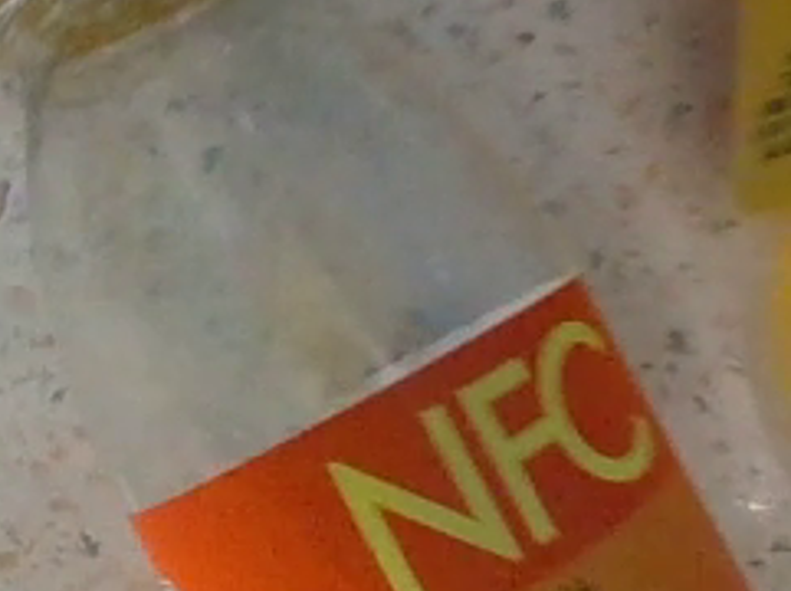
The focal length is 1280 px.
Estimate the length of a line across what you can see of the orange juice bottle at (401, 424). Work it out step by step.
Real size ~ 5.2 cm
Edges: (155, 559), (599, 317)
Apparent size = sqrt((599 - 155)**2 + (559 - 317)**2) = 506 px
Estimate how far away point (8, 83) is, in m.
0.169
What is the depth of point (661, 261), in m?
0.189
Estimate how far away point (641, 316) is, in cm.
18.8
